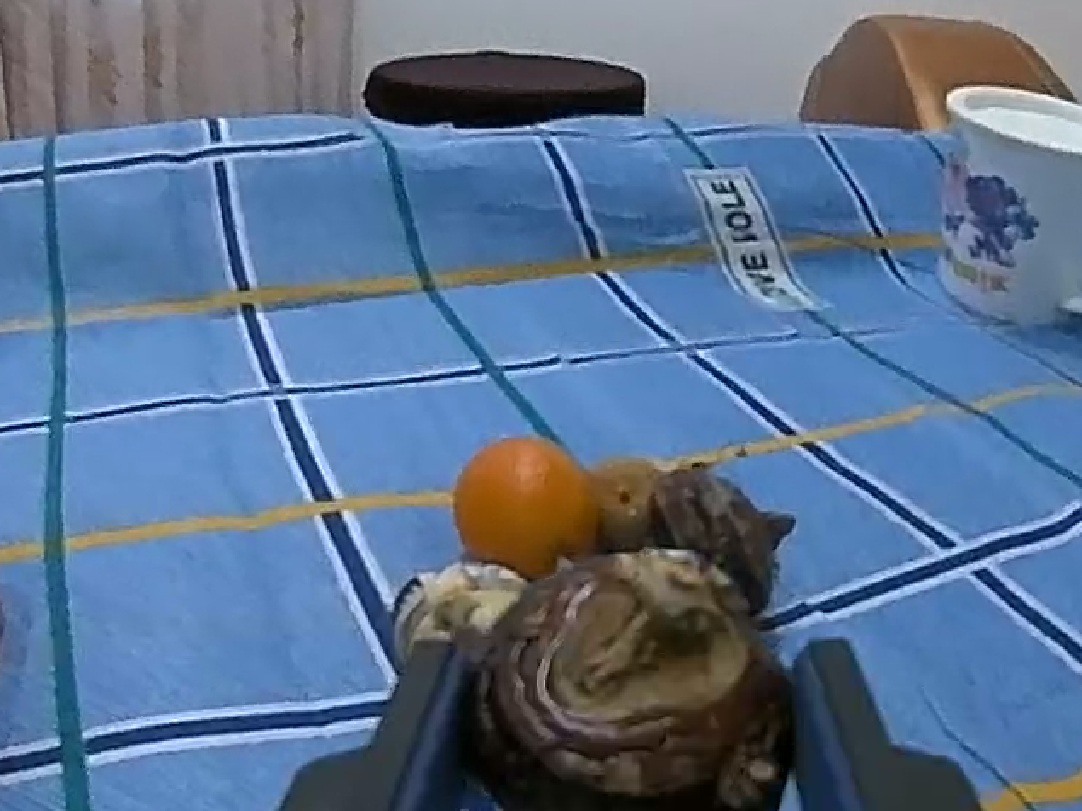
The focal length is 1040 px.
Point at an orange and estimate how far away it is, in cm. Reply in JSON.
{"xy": [522, 506], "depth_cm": 25.4}
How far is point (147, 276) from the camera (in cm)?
39.4
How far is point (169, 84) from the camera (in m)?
1.766
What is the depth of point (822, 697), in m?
0.105
